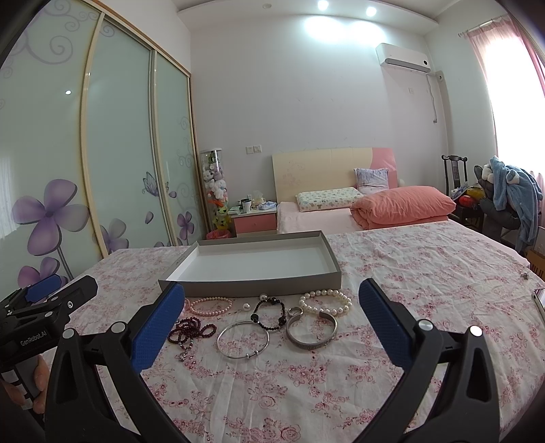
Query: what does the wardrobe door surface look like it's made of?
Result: It looks like frosted glass.
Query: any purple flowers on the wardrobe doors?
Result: Yes, there are.
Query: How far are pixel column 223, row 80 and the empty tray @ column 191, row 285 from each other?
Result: 2.577 m
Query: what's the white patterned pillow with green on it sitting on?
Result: It's on the bed.
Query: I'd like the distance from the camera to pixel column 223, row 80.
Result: 2.094 m
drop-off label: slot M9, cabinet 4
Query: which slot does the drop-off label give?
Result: The label gives slot M9.
